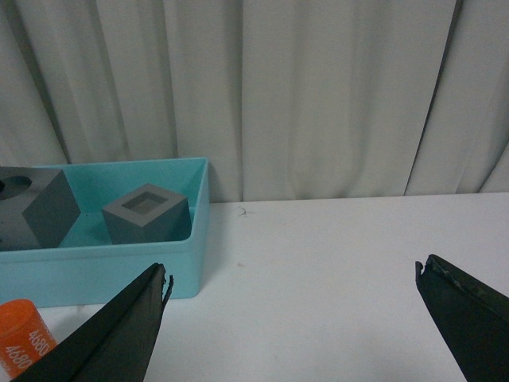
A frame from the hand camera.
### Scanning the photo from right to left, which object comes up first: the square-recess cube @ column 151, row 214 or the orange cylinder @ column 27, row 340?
The square-recess cube.

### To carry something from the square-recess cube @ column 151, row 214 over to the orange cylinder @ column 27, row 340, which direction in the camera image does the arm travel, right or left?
Left.

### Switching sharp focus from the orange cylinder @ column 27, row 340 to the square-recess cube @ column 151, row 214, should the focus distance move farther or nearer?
Farther.

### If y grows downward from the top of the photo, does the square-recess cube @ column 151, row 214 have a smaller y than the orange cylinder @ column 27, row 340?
Yes.

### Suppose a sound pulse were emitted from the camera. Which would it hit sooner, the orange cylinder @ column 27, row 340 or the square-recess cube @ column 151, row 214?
The orange cylinder.

